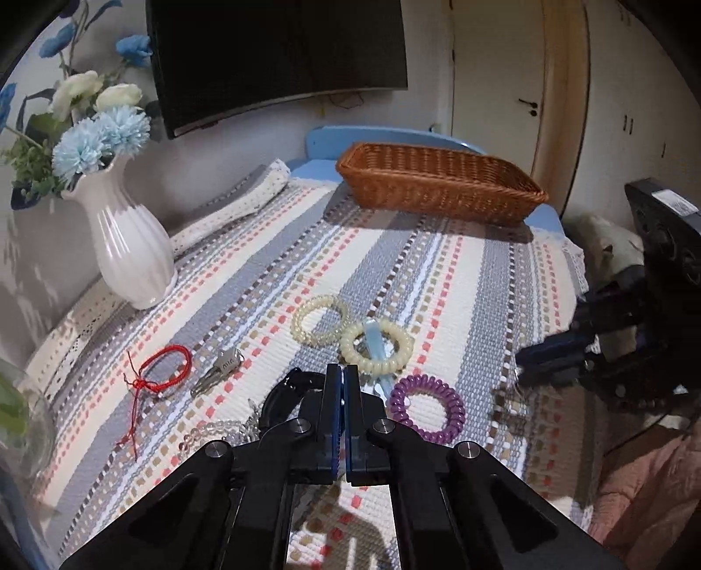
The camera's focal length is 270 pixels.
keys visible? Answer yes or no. yes
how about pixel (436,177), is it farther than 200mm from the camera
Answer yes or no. yes
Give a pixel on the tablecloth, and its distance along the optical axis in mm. (460,281), 253mm
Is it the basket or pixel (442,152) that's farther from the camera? pixel (442,152)
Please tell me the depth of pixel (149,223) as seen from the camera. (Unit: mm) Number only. 220
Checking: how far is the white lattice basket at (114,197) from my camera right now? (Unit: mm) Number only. white lattice basket not found
